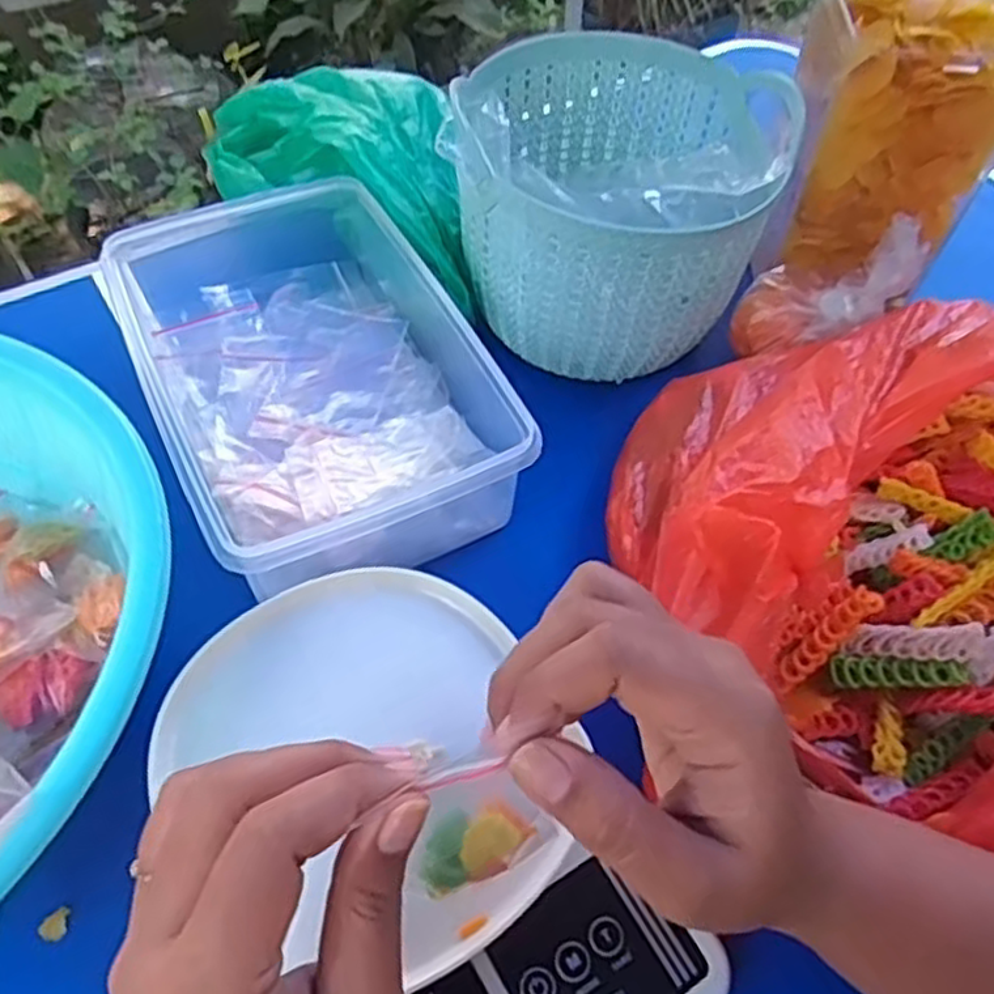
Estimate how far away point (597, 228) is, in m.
0.425
